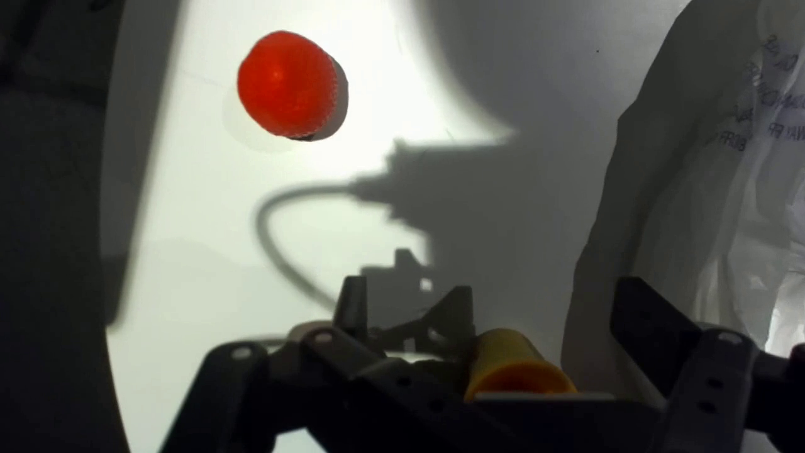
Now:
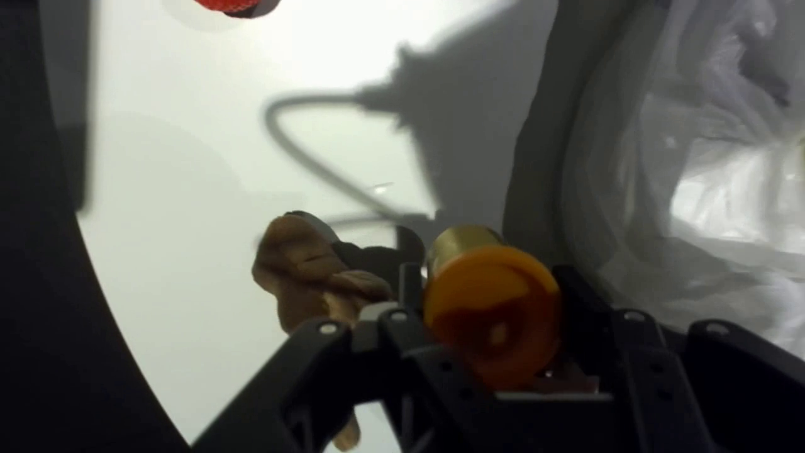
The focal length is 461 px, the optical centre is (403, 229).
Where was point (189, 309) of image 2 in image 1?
hidden
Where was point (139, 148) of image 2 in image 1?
[182, 263]
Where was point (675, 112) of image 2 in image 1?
[760, 253]
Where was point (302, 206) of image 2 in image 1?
hidden
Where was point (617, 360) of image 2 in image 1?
on the gripper
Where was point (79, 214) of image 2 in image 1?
[109, 329]
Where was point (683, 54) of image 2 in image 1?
[766, 196]
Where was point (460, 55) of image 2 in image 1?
[518, 181]
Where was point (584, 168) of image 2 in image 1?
hidden
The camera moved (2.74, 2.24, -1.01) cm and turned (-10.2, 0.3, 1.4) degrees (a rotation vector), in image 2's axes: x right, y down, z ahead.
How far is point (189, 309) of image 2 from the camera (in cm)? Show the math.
Same point in image 1: hidden, so can't triangulate
Depth ≈ 30.6 cm
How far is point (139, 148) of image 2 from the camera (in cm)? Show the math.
Same point in image 1: (182, 263)
Lens distortion: small
Corrected for the turn = (182, 263) rotated by (10.2, -0.3, -1.4) degrees = (179, 186)
Parallax in x = 179 - 139 = 40 px
Pixels from centre = 179 - 403 = -224 px
Depth = (focal length × move right - pixels from centre × move ahead) / parallax = (461 × 2.74 - (-224) × (-1.01)) / 40 = (1263.14 - 226.24) / 40 = 1036.9 / 40 = 25.9 cm
